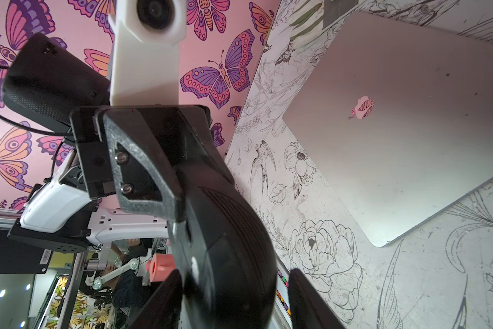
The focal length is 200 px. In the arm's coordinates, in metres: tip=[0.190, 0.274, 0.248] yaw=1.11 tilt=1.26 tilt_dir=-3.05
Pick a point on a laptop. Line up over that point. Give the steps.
Laptop: pixel (401, 116)
Going straight down, the gripper lands at: (235, 281)
Offset right in the picture: about 0.033 m
Offset up in the picture: about 0.178 m
Picture right, in the arm's axes = (cos(yaw), sin(yaw)) = (cos(1.11), sin(1.11)) = (0.445, 0.896)
Picture up, in the arm's axes = (-sin(yaw), cos(yaw)) = (-0.896, 0.445)
Move = offset right * picture right + offset up * picture up = 0.033 * (0.445, 0.896) + 0.178 * (-0.896, 0.445) = (-0.145, 0.109) m
Goal = tip + move = (0.190, 0.274) + (-0.145, 0.109) = (0.045, 0.383) m
Length of the move = sqrt((-0.145)^2 + 0.109^2) = 0.181 m
Lined up to begin with (within 0.02 m)? 0.181 >= 0.02, so no
